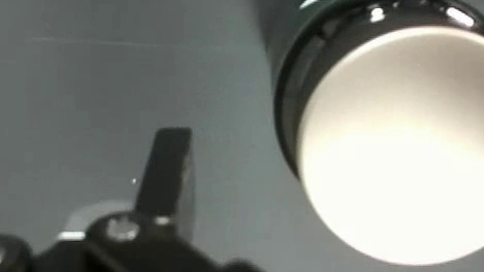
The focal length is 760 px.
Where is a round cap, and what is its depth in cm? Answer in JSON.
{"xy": [423, 117], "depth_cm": 16.4}
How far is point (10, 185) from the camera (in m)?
0.291
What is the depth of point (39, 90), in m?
0.281
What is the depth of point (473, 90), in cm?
16.2
